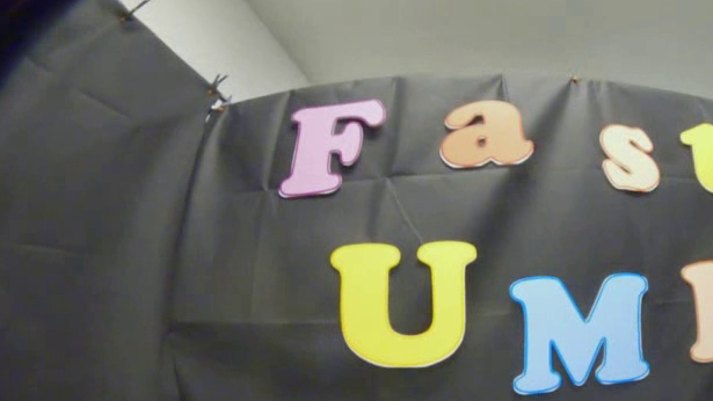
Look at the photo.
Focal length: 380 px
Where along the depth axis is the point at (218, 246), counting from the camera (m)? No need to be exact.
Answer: Somewhere near 0.98 m.
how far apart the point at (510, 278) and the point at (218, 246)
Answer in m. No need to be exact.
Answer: They're about 0.78 m apart.
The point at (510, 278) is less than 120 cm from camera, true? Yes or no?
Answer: yes
